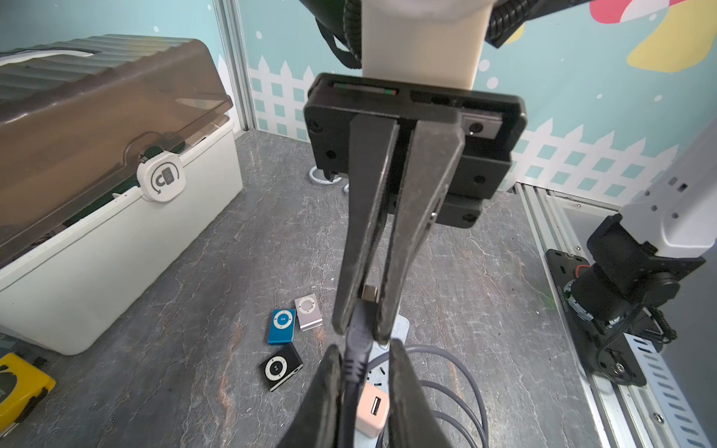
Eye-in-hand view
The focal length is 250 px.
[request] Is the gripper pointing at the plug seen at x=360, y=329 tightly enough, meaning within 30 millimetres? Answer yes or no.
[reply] Yes.
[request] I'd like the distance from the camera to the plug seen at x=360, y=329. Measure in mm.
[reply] 90
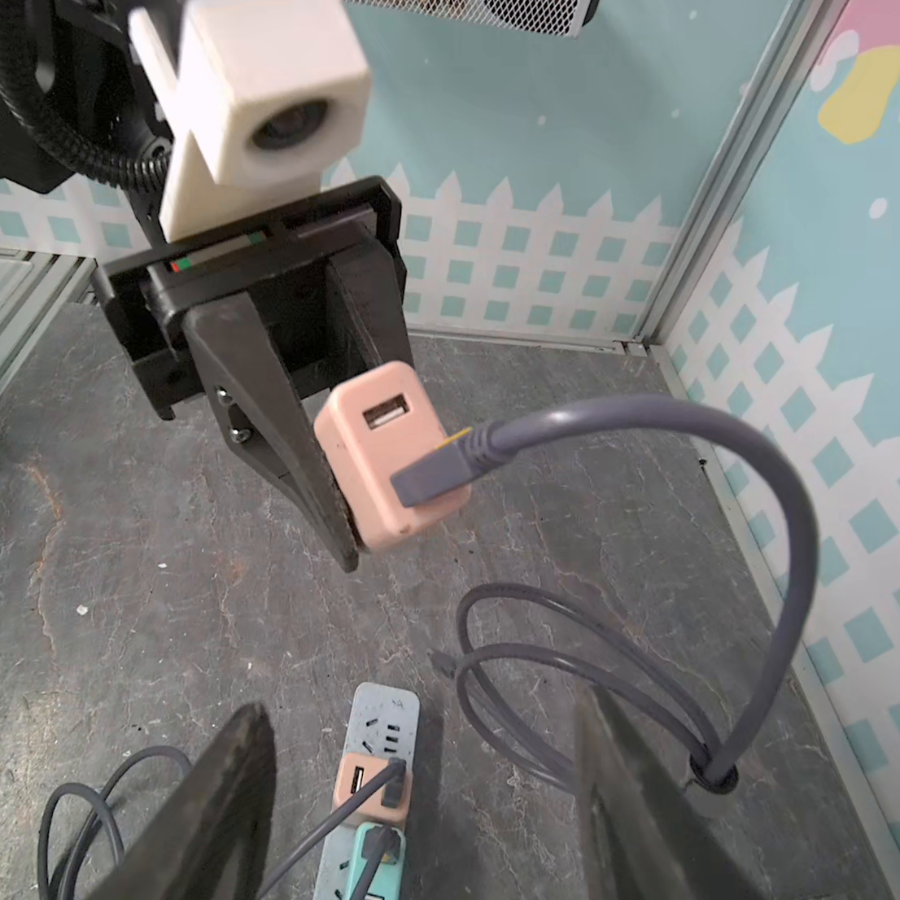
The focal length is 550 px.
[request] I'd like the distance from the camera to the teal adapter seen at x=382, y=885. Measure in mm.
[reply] 266
